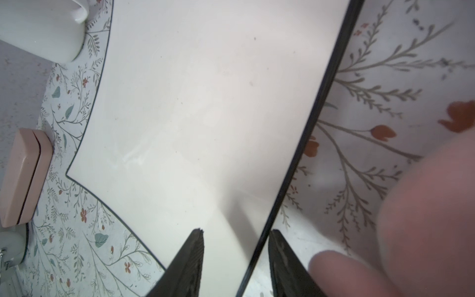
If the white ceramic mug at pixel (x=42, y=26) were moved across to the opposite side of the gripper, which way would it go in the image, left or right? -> right
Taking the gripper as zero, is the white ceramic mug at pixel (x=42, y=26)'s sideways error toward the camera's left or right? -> left
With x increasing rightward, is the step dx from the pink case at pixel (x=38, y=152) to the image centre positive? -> yes
